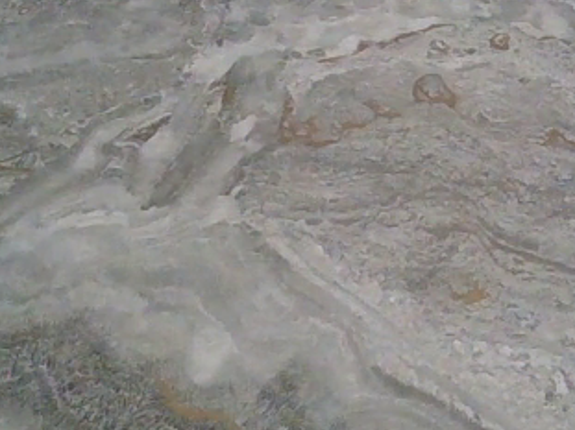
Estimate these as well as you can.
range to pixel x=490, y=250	189 millimeters.
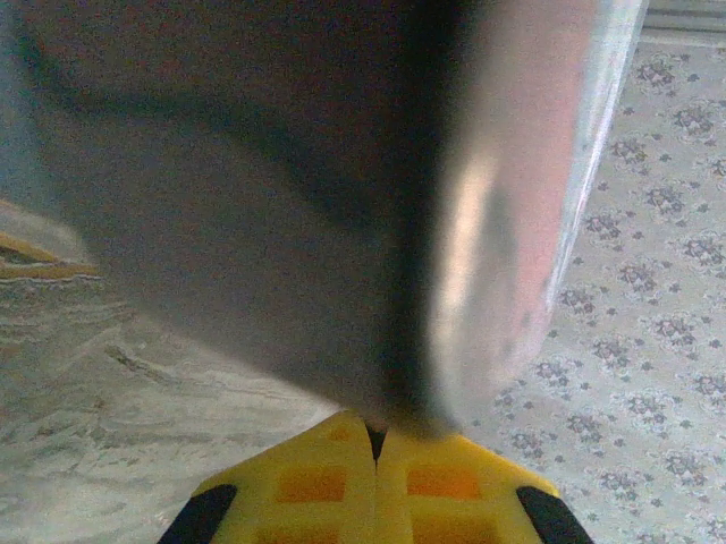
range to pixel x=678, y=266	611 millimeters.
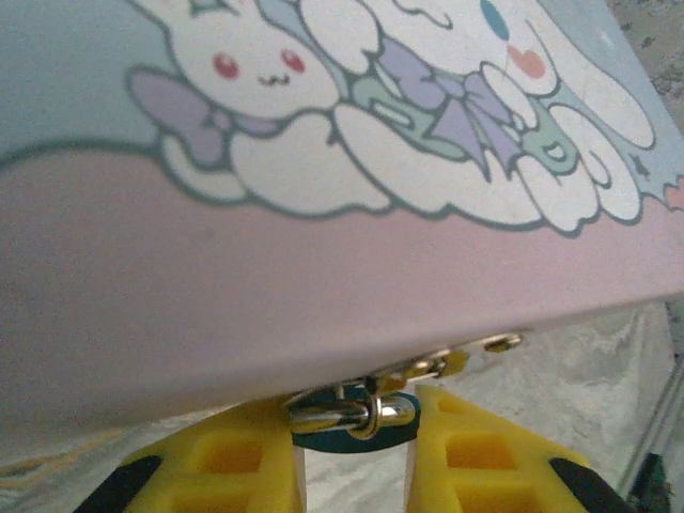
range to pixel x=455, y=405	82 millimeters.
